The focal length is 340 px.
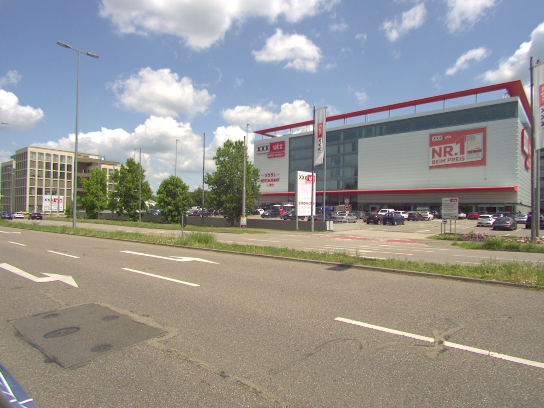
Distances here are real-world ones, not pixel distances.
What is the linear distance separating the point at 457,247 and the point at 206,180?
2820 centimetres

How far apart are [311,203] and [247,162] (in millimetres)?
11709

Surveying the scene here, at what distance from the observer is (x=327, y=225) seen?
37674 mm

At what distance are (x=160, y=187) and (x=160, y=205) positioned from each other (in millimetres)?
2427

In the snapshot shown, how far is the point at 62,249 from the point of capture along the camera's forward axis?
520 inches

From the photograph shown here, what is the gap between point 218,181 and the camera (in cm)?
3814

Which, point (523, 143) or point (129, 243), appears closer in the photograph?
point (129, 243)

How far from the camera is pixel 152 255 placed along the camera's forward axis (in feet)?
36.7

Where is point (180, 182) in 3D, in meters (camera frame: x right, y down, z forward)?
(-13.16, -2.98, 48.56)

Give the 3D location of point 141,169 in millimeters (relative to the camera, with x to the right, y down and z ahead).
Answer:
(-22170, -5760, 57397)

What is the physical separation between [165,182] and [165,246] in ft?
117

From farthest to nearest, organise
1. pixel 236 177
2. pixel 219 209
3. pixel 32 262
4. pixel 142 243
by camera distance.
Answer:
pixel 219 209 > pixel 236 177 > pixel 142 243 > pixel 32 262

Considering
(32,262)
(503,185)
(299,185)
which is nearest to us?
(32,262)

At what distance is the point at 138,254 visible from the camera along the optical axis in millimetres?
11373

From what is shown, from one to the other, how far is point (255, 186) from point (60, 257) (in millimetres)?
29312

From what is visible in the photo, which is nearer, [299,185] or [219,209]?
[299,185]

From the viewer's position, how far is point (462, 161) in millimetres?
76191

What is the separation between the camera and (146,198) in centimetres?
5595

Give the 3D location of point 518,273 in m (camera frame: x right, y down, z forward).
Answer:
(4.81, 1.31, 6.71)

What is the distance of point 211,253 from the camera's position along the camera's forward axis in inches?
447

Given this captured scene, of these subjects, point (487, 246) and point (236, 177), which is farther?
point (236, 177)

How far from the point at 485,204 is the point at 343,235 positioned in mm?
60771

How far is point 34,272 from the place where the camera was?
809 centimetres
